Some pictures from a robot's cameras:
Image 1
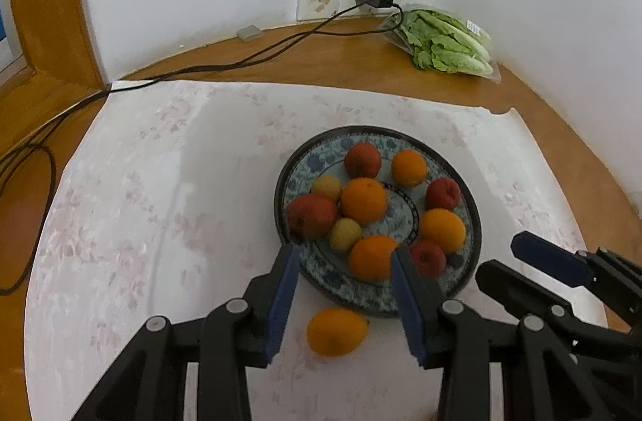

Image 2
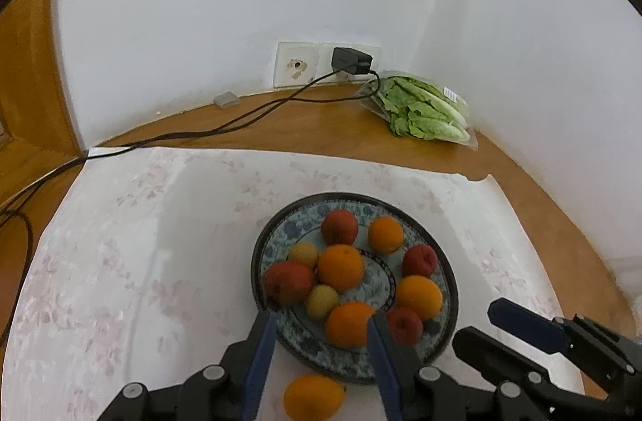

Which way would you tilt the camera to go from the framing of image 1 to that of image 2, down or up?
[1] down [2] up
[2] up
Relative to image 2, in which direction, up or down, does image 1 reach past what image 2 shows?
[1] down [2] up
[1] down
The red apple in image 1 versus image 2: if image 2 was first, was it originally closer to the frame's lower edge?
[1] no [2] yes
[2] yes
